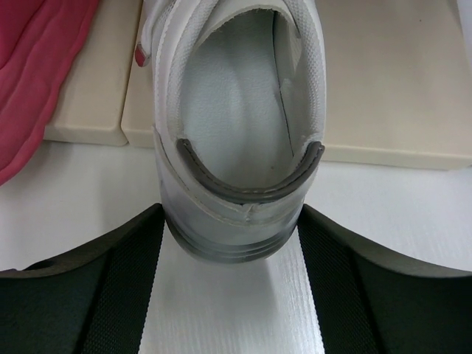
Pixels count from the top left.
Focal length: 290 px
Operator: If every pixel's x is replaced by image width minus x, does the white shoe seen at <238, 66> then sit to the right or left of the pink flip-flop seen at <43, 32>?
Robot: left
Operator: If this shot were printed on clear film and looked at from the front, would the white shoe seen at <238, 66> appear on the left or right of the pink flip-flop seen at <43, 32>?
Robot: right
